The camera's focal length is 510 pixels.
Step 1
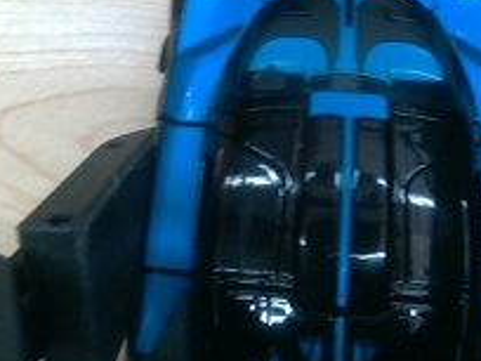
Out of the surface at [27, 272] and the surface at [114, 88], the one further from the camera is the surface at [114, 88].
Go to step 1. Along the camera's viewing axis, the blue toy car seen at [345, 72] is 8.1 cm out.
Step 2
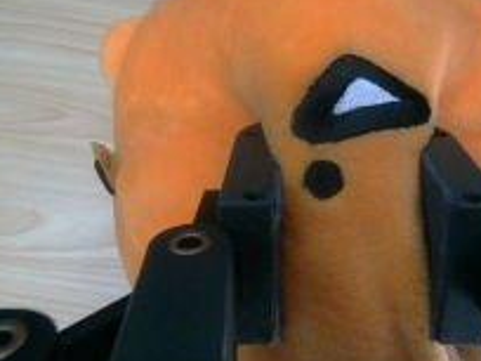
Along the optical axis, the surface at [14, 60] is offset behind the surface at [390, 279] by 24.0 cm.
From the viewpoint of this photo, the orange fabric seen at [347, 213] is 8.7 cm away.
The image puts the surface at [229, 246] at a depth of 7.4 cm.
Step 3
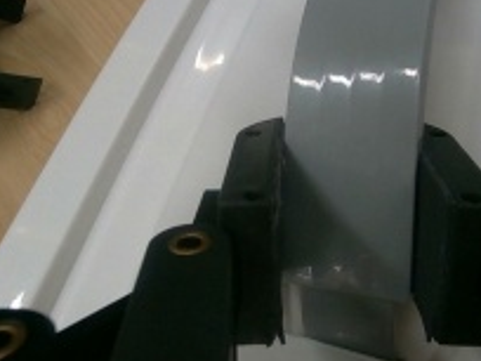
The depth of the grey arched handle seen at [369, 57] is 10.3 cm.
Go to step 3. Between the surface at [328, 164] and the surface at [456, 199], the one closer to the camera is the surface at [456, 199].
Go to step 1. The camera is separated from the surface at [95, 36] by 12.1 cm.
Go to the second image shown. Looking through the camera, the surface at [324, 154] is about 8.9 cm away.
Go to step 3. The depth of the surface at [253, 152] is 9.6 cm.
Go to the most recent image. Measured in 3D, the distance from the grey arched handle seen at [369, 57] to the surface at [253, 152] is 3.2 cm.
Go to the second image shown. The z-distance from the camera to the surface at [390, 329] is 8.5 cm.
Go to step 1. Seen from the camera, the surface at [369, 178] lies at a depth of 7.6 cm.
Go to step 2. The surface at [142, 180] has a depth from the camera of 12.1 cm.
